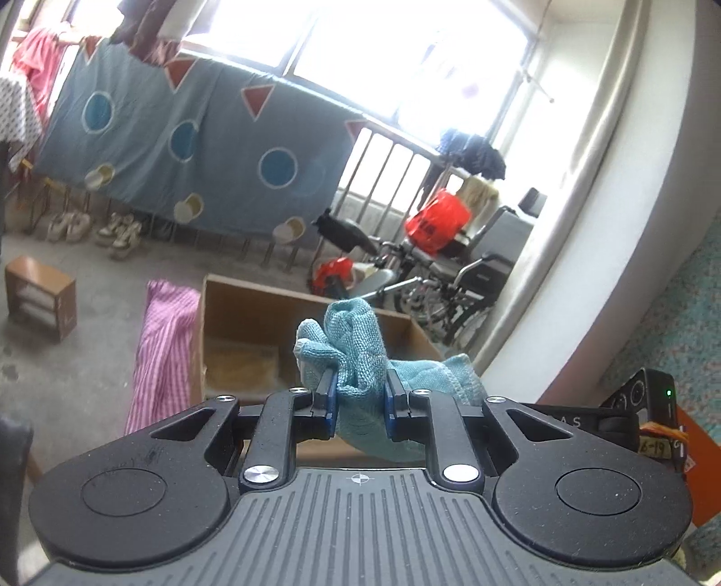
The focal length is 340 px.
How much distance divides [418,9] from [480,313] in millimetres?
1820

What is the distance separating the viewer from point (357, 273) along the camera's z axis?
1.701 m

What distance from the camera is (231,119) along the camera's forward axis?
54.24 inches

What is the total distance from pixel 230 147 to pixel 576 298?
1616 mm

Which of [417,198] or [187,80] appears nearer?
[187,80]

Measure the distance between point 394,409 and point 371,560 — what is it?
64mm

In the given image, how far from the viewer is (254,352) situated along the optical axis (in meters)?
0.468

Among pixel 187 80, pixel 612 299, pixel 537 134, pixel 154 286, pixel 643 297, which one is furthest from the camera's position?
pixel 537 134

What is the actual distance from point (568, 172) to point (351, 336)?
50.91 inches

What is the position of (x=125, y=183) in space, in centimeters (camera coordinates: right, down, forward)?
(-118.2, -56.7, 131.0)

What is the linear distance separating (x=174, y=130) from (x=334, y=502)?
5.710 feet

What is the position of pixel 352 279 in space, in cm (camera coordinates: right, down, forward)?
(-5.2, -8.8, 164.8)

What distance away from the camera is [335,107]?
1.520 metres

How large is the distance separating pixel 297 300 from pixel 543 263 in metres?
0.971

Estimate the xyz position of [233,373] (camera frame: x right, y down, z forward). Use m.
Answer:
(-0.171, 0.100, 0.417)

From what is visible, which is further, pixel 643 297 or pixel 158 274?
pixel 158 274

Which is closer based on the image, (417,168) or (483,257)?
(483,257)

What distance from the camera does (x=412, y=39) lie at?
5.194ft

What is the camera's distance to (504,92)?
1.865m

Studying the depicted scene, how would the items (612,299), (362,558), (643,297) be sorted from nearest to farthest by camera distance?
(362,558), (612,299), (643,297)

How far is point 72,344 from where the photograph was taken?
2.511 ft

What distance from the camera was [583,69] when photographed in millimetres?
1346

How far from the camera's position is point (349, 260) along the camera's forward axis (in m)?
1.647
